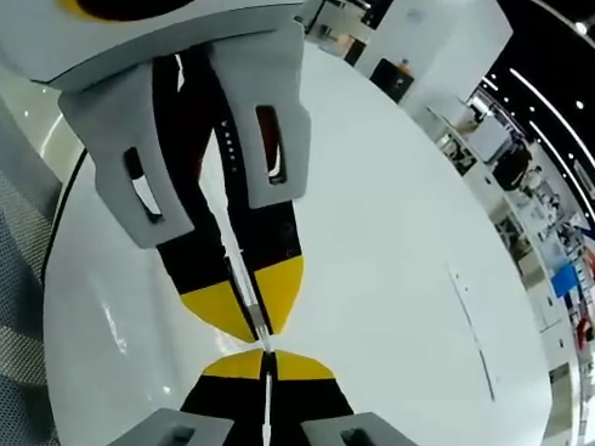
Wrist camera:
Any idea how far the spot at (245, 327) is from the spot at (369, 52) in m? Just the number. 3.286
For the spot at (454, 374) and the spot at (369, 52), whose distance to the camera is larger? spot at (369, 52)
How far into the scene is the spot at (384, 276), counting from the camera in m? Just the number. 0.333
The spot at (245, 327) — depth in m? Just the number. 0.113
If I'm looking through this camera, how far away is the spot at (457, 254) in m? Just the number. 0.482
